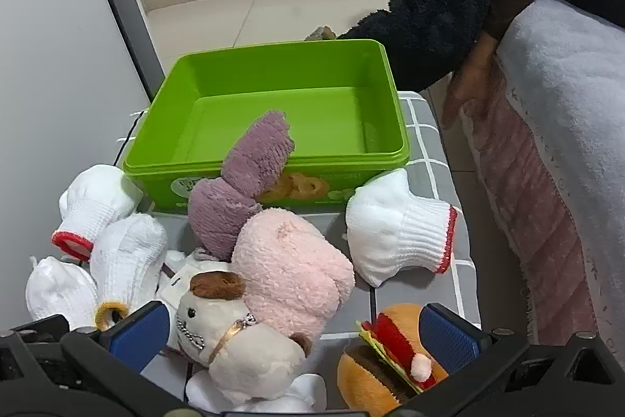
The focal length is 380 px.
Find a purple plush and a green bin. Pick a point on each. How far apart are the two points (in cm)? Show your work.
Purple plush: pixel (254, 162), depth ≈ 29.0 cm
Green bin: pixel (335, 90), depth ≈ 45.8 cm
Difference across the image ≈ 13.9 cm
Depth difference = 45.8 - 29.0 = 16.8 cm
Straight-line distance = √(difference across the image² + depth difference²) = √(13.9² + 16.8²) = 21.8 cm
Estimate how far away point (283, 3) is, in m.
1.37
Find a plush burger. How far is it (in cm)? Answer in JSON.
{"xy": [389, 366], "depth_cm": 20.1}
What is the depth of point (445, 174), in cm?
35.9
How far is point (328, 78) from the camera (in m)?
0.45
